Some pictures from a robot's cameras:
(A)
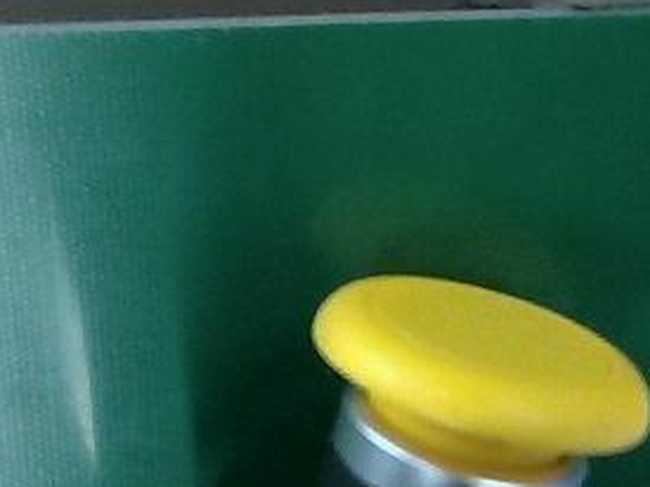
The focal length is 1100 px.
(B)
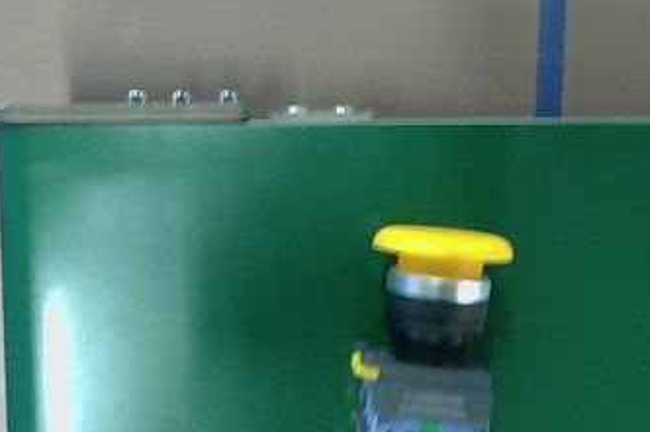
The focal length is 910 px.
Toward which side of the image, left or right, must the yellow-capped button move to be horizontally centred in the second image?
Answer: left
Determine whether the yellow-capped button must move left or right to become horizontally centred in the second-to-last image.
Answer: left
